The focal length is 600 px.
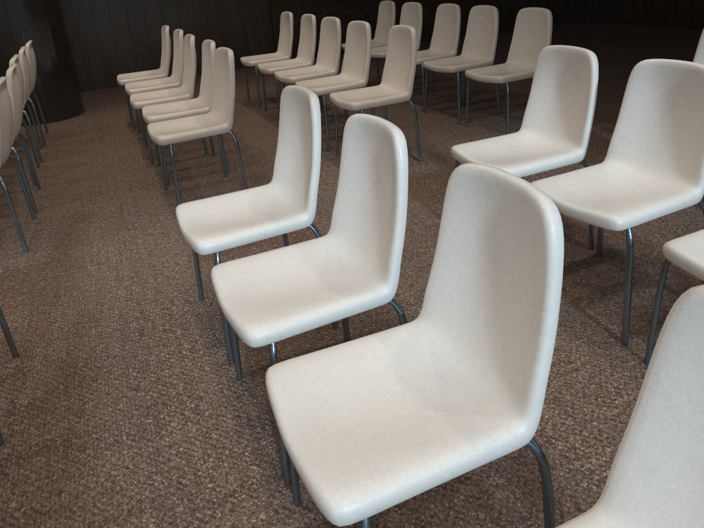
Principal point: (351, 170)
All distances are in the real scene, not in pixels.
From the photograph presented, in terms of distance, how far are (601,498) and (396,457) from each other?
1.14 ft

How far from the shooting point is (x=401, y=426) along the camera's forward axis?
3.93 feet

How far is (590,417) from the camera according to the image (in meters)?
1.79

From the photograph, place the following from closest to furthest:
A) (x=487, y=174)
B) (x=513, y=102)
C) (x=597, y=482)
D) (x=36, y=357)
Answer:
(x=487, y=174) < (x=597, y=482) < (x=36, y=357) < (x=513, y=102)

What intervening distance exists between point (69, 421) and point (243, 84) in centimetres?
582

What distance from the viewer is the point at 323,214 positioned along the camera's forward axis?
3.41 metres

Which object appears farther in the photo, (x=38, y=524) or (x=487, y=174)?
(x=38, y=524)

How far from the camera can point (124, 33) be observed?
26.0 ft

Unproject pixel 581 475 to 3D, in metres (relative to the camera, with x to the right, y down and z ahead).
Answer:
(0.61, 0.81, 1.60)

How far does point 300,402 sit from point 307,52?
4823 mm

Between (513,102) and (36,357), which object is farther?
(513,102)

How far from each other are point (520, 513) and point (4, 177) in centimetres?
441

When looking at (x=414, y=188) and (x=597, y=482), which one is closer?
(x=597, y=482)

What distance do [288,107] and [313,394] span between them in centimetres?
135

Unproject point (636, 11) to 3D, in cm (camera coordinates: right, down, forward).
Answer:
(459, -258, 972)

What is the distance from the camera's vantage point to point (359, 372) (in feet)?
4.46

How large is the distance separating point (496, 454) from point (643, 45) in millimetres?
7958

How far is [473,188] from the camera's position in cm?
134

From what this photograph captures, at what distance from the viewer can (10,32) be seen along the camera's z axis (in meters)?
5.90

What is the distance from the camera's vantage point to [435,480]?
1082 millimetres

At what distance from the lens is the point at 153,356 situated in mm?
2258

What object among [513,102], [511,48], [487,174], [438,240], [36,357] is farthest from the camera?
[513,102]

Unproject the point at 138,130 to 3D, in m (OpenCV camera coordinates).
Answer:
(-1.97, -0.37, 5.55)
